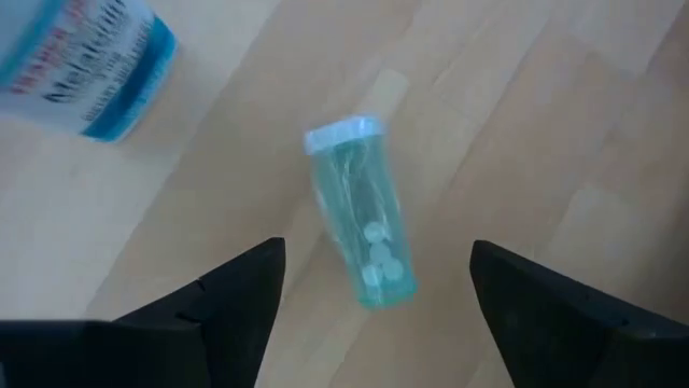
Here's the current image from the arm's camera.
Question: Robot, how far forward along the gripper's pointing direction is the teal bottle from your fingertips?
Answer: The along-axis distance from the fingertips to the teal bottle works out to 0.022 m.

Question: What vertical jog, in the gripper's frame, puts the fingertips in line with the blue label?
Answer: In the tool frame, the up-or-down offset from the tool line to the blue label is 0.057 m up.

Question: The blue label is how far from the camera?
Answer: From the lens, the blue label is about 0.089 m away.

